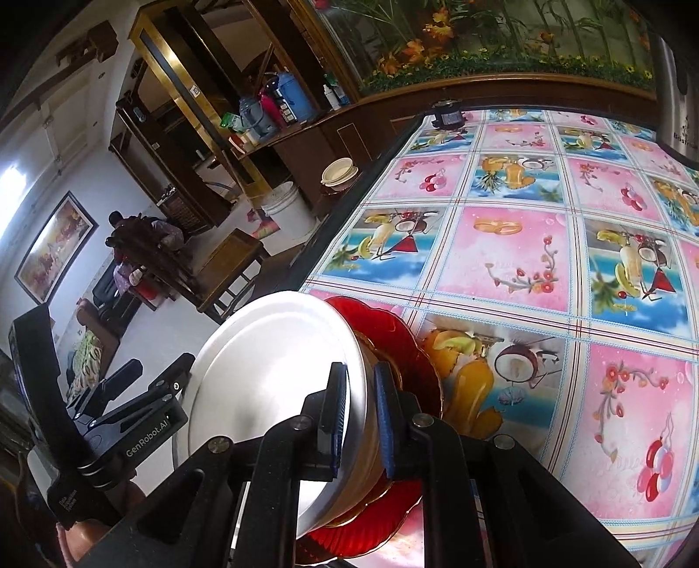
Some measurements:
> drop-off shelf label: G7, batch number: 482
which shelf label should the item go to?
it should go to shelf G7.
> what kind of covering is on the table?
a colorful checked tablecloth with fruit and drink pictures
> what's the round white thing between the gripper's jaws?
a white bowl
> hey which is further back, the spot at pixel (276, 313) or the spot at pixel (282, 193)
The spot at pixel (282, 193) is deeper.
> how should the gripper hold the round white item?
grip it gently by the rim
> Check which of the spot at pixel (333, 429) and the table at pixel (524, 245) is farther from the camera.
It would be the table at pixel (524, 245).
